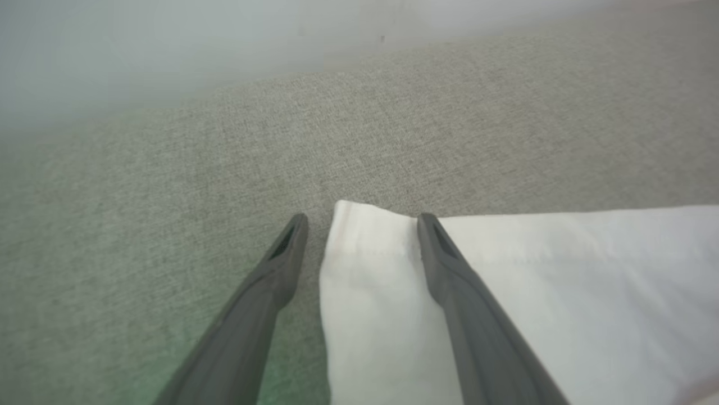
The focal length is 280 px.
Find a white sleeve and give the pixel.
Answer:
[562, 292]

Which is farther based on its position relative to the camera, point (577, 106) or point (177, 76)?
point (177, 76)

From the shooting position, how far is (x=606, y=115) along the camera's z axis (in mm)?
163

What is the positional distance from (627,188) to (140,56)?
0.347m

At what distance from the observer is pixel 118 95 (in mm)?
233

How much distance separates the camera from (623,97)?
17.4 centimetres

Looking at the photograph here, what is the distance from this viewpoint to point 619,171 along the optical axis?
140 millimetres

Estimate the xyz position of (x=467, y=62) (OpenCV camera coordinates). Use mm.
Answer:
(67, -95, 168)

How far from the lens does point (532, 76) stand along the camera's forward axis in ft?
0.573

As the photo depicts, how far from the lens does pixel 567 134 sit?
15.1 centimetres

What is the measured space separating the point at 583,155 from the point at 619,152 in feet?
0.084

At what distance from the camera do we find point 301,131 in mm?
125

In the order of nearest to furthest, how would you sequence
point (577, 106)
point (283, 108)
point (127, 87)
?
1. point (283, 108)
2. point (577, 106)
3. point (127, 87)

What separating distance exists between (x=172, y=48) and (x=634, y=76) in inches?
14.23

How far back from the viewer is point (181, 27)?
212mm

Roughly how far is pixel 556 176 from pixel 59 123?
0.381 metres

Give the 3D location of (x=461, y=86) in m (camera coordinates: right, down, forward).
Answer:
(0.060, -0.074, 0.158)

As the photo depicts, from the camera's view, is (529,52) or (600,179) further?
(529,52)
